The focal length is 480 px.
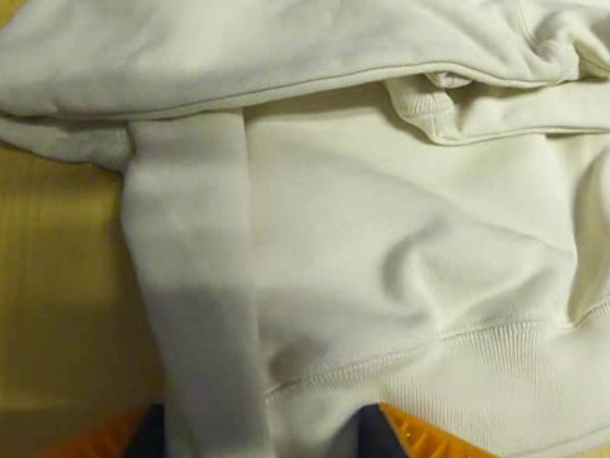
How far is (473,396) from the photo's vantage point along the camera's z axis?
140 millimetres

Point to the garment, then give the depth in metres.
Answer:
[418,181], 0.181 metres

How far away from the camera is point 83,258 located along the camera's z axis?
6.38 inches

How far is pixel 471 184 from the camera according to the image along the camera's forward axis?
0.596 ft

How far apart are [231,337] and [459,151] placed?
124 millimetres

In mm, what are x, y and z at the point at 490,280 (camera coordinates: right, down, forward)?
(66, 21, 159)

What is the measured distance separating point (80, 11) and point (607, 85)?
267 millimetres

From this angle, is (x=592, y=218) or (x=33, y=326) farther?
(x=592, y=218)

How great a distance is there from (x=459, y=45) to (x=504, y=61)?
0.81 inches

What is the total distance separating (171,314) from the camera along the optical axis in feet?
0.447

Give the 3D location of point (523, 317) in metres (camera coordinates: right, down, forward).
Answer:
(0.078, 0.036, 0.154)

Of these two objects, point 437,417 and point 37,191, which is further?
point 37,191

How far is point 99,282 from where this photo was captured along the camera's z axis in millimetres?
158

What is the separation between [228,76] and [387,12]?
0.078 meters

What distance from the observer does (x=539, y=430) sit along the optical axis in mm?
135

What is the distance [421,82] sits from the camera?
0.178 m

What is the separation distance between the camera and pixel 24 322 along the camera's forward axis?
0.487 ft
